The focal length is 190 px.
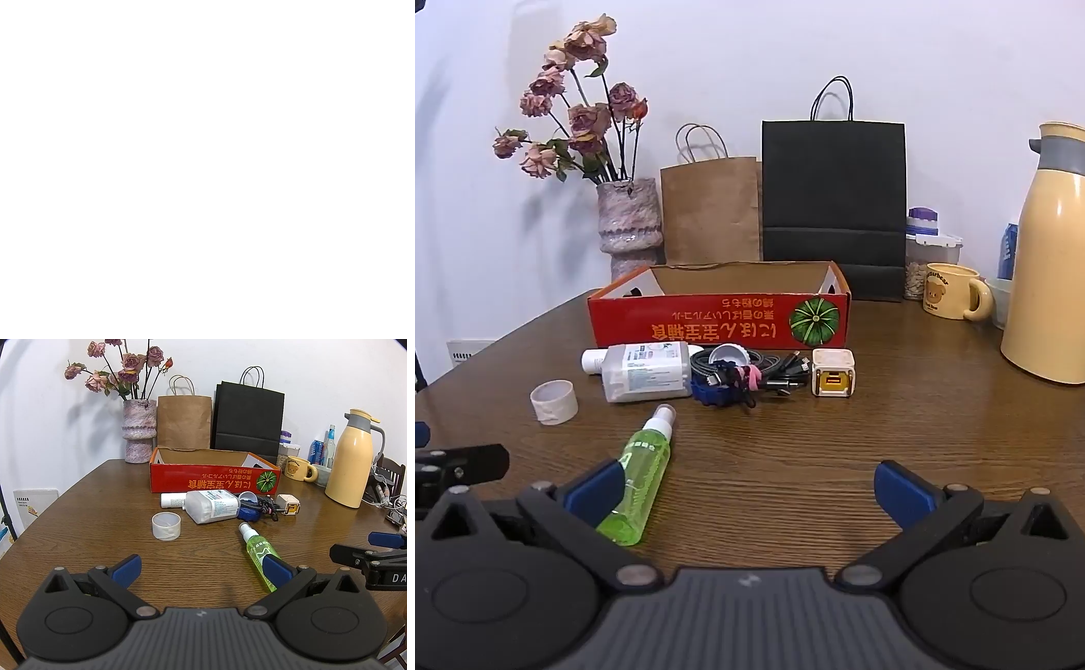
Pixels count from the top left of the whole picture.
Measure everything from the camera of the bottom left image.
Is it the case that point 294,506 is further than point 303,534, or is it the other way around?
point 294,506

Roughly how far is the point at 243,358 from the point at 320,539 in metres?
0.746

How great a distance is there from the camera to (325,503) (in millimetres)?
474

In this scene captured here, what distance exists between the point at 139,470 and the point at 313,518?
0.529m

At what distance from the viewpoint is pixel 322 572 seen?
23.1cm

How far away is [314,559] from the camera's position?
0.840ft

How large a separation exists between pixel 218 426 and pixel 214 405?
5.44 inches

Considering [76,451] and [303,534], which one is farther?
[76,451]

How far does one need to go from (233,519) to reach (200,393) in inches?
22.80

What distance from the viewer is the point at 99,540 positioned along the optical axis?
26.0 centimetres

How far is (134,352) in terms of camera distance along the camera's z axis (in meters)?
0.544

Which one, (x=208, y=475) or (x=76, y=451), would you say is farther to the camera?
(x=76, y=451)

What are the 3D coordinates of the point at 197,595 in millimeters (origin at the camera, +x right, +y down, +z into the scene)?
(-6, 96, 195)

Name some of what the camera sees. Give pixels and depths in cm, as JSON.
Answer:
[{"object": "green spray bottle", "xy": [257, 550], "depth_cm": 23.6}, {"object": "desk", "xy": [76, 517], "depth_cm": 31.0}, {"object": "red box", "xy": [215, 479], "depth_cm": 44.0}]

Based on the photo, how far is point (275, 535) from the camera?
12.39 inches

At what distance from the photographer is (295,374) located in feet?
2.060

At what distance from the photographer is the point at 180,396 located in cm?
62.3

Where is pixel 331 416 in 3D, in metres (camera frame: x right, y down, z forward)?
(0.668, -0.477, 0.724)
